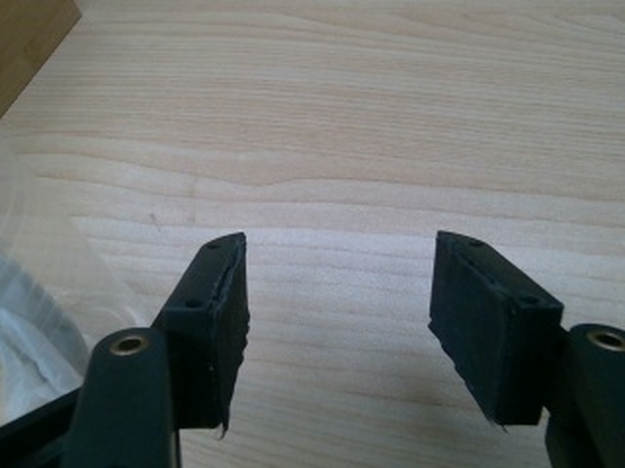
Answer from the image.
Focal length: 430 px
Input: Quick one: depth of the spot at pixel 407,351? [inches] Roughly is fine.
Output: roughly 5 in
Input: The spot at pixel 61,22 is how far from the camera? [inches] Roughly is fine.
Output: roughly 9 in
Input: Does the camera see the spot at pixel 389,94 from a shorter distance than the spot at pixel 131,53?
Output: yep
